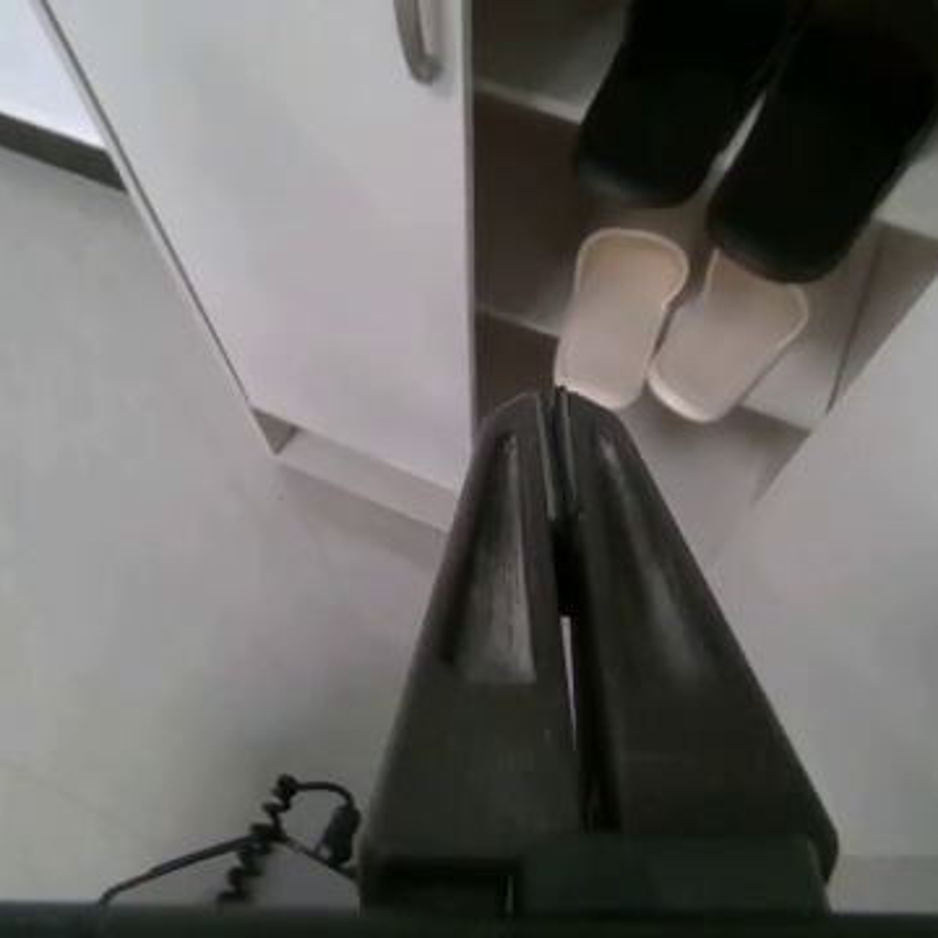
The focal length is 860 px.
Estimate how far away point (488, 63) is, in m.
0.546
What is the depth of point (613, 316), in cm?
73.1
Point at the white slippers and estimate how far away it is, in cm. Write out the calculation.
Position in the image: (686, 319)
Edge pixels: (676, 311), (769, 368)
Apparent size = √((769 − 676)² + (368 − 311)²) = 109 px
True size ≈ 9.2 cm
Distance = focal length × true size / apparent size = 860 × 9.2 / 109 = 72.6 cm
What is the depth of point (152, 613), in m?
1.062
